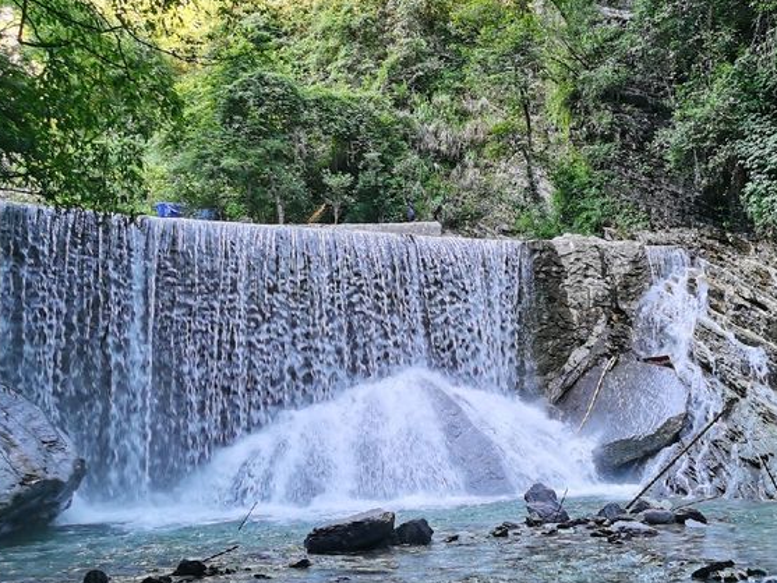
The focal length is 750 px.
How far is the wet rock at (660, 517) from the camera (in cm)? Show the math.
Edge pixels: (641, 517), (676, 517)
True span: about 31.3 cm
Span in the image = 676 - 641 = 35 px
Distance from the camera = focal length * true span / span in the image = 750 * 31.3 / 35 = 670.7 cm
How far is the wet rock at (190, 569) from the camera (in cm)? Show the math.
Edge pixels: (175, 568), (207, 570)
True span: about 21.4 cm
Span in the image = sqrt((207 - 175)^2 + (570 - 568)^2) = 32 px
Distance from the camera = focal length * true span / span in the image = 750 * 21.4 / 32 = 501.6 cm
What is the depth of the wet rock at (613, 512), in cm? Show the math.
Edge pixels: (596, 513), (626, 513)
True span: about 28.2 cm
Span in the image = 626 - 596 = 30 px
Distance from the camera = focal length * true span / span in the image = 750 * 28.2 / 30 = 705.0 cm
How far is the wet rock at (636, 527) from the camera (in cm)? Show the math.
Edge pixels: (611, 529), (656, 529)
True span: about 37.4 cm
Span in the image = 656 - 611 = 45 px
Distance from the camera = focal length * true span / span in the image = 750 * 37.4 / 45 = 623.3 cm
